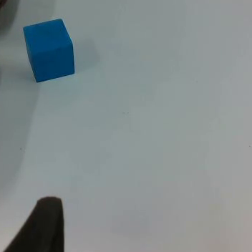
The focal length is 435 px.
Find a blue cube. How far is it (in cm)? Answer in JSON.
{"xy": [48, 50], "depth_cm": 49.1}
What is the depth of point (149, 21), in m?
0.59
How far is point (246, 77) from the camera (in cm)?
51.8
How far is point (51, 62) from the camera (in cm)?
50.7
